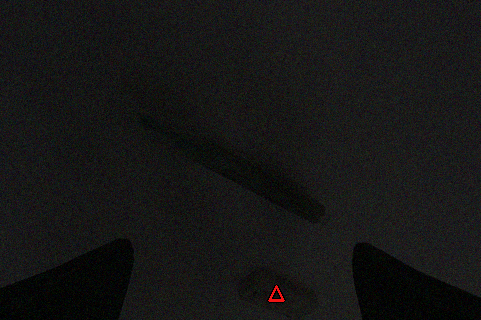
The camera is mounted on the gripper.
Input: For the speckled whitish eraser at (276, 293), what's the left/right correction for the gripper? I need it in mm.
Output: 19 right
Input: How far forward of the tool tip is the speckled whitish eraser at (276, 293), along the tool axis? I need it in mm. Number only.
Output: 18
